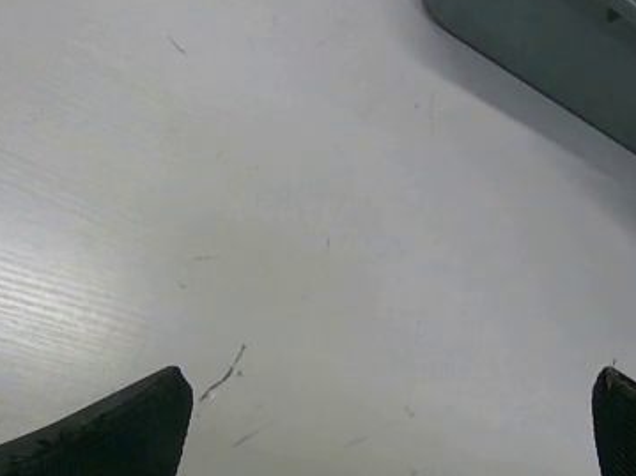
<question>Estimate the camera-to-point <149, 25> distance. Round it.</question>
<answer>17 inches.</answer>
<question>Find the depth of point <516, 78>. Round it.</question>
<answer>21 inches.</answer>
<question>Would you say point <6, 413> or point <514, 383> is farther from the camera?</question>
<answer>Point <514, 383>.</answer>
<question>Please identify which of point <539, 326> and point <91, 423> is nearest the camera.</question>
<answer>Point <91, 423>.</answer>
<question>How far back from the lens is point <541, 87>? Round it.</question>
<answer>21 inches.</answer>
